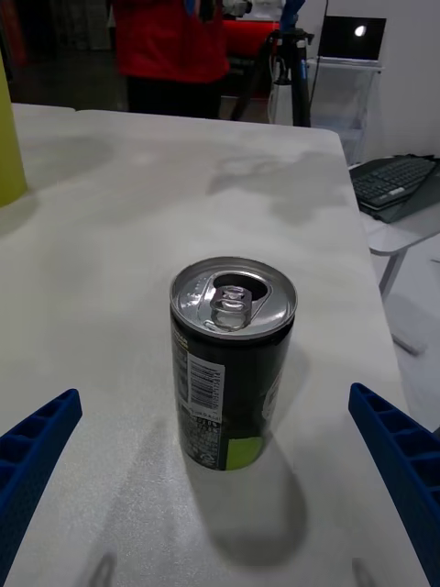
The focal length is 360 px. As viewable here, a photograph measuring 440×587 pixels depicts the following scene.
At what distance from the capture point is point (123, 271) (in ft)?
1.11

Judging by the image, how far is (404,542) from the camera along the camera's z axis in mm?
170

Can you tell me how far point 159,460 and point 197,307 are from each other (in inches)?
4.09

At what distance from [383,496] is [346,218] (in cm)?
33.4

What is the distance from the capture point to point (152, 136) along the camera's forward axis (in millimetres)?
688

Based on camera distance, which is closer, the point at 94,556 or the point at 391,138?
the point at 94,556

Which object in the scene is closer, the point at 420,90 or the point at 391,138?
the point at 420,90

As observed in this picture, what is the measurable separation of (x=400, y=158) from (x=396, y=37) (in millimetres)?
1492

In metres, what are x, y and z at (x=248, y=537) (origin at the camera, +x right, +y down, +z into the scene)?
(0.014, 0.115, 0.169)

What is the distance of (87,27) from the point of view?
4859 millimetres

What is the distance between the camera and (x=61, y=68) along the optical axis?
4.77m

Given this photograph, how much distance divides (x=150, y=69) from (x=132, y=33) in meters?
0.12

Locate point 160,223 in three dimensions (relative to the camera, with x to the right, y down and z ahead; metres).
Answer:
(-0.067, -0.083, 0.415)

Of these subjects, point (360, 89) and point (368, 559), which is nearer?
point (368, 559)

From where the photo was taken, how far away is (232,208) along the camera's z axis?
45.4 centimetres

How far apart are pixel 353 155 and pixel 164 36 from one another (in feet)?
5.28

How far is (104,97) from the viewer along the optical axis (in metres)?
3.67

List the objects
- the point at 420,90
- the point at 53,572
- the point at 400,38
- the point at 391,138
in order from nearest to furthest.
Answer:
the point at 53,572 → the point at 400,38 → the point at 420,90 → the point at 391,138

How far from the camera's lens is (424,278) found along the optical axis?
5.902 ft

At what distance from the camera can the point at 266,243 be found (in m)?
0.39

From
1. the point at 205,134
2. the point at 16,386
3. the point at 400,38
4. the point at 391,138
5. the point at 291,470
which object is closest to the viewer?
the point at 291,470

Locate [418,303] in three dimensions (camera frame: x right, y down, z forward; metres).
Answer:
(0.914, 0.035, 1.640)

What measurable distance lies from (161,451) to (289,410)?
0.08 m
